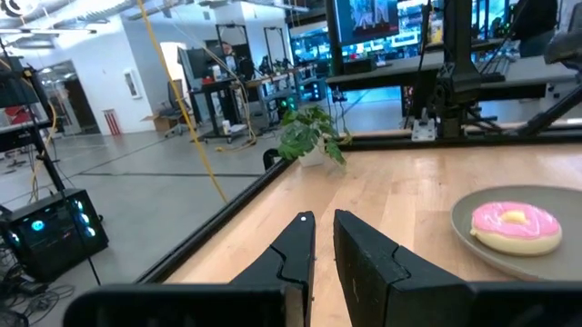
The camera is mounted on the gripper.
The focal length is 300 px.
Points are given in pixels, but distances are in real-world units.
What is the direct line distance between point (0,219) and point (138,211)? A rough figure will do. 3 feet.
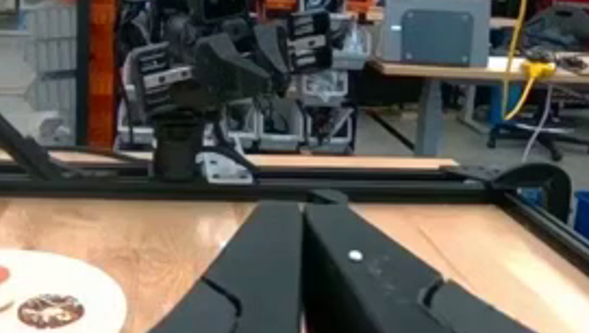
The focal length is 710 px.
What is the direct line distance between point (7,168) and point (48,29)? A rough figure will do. 6 feet.
